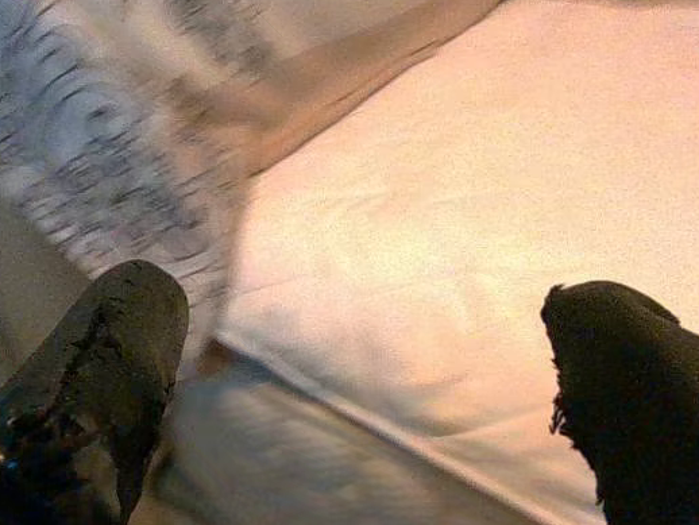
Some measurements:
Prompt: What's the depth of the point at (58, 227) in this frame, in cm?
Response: about 33.3 centimeters

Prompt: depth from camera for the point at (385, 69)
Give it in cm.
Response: about 74.7 centimeters

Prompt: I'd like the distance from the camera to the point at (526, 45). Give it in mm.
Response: about 873 millimeters

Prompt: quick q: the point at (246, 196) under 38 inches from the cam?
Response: yes

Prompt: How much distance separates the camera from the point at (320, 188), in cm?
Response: about 50.8 centimeters

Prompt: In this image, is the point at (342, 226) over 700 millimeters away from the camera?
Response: no

